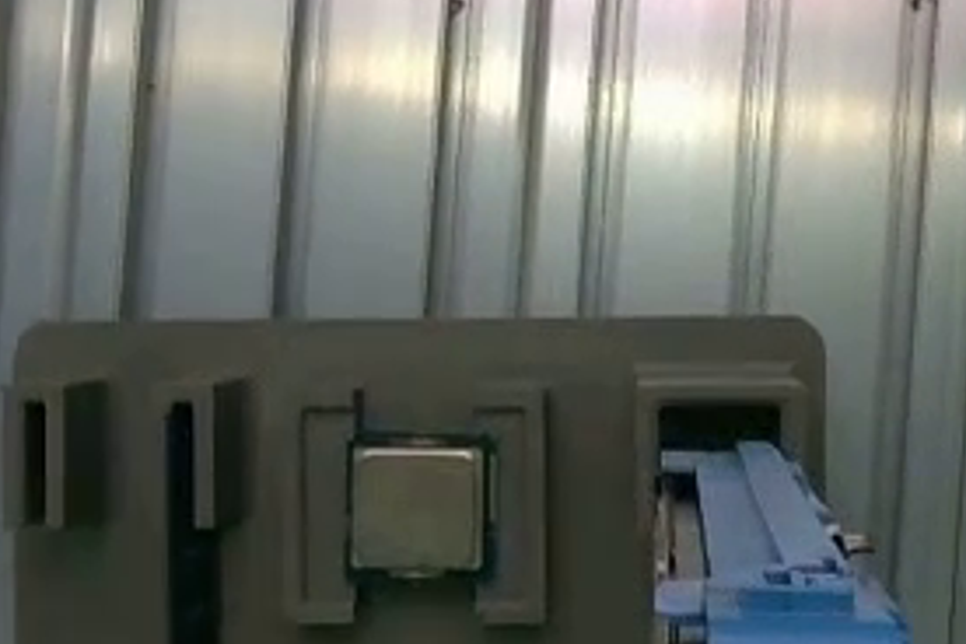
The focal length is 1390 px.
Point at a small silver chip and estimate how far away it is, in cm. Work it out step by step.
Pixel: (414, 509)
Opposite edges: (351, 509), (484, 509)
Apparent size = 484 - 351 = 133 px
Physical size ≈ 3.3 cm
Distance = focal length · physical size / apparent size = 1390 · 3.3 / 133 = 34.5 cm
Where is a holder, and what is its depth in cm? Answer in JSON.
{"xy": [96, 390], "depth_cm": 34.6}
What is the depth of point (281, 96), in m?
0.36
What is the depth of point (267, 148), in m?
0.36
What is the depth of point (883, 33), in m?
0.36
